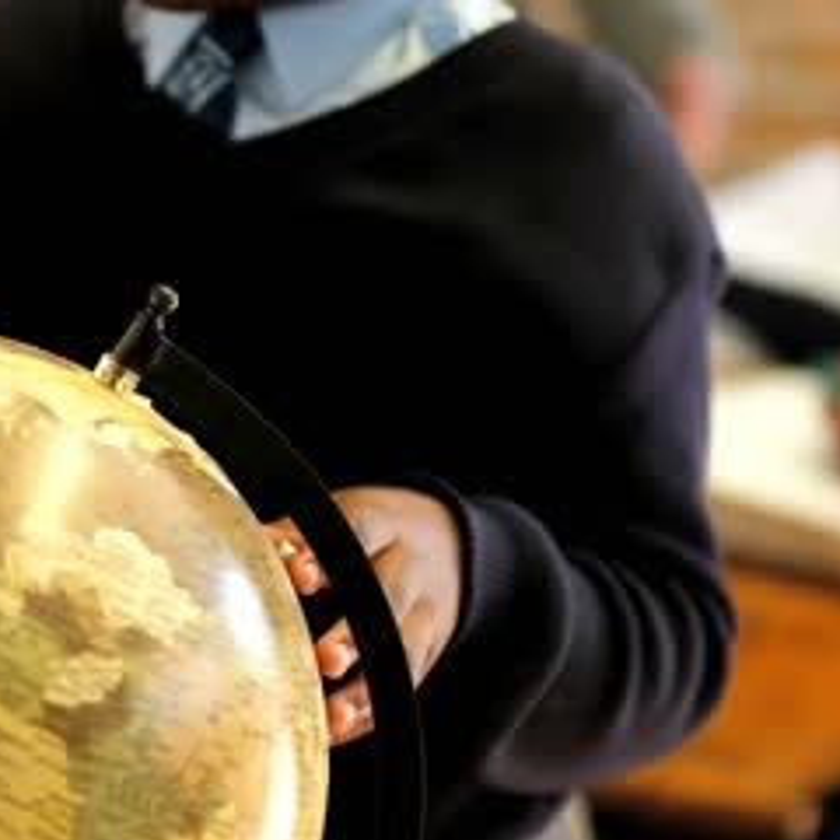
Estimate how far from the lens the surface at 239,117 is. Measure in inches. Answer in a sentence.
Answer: Looking through the camera, the surface at 239,117 is about 58.2 inches away.
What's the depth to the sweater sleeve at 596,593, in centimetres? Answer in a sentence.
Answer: The sweater sleeve at 596,593 sits 143.3 centimetres from the camera.
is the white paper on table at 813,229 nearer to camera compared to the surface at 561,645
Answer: No
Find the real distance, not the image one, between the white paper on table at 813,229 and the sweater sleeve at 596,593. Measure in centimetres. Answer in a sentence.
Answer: The distance separating the white paper on table at 813,229 and the sweater sleeve at 596,593 is roughly 140.5 centimetres.
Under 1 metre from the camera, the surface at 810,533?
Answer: No
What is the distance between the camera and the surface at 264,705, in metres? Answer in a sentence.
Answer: From the lens, the surface at 264,705 is about 1.247 metres away.
